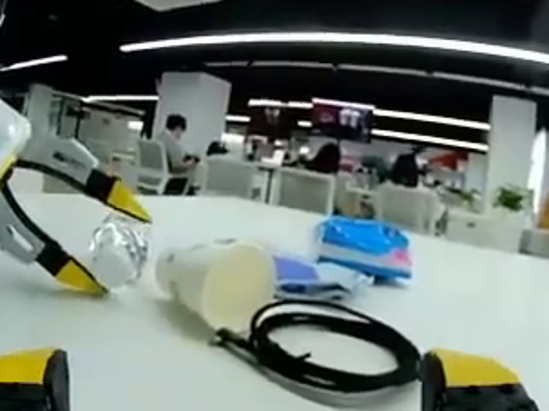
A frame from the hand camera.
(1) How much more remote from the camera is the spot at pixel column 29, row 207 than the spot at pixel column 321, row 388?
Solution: 37.1 cm more distance.
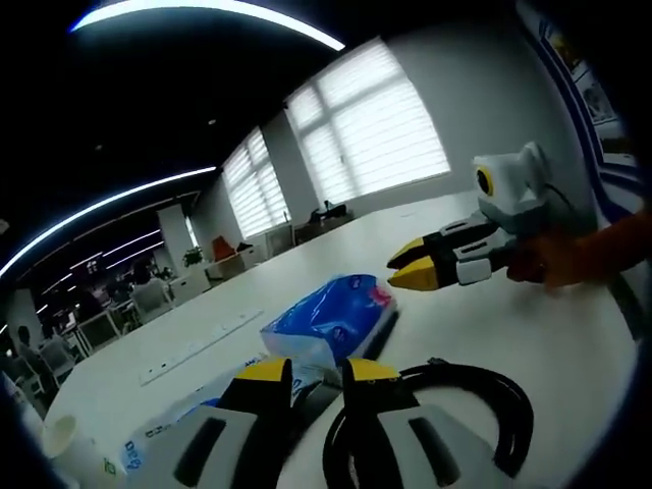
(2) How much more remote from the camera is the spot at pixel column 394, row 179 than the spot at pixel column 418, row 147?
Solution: 34.8 cm more distance.
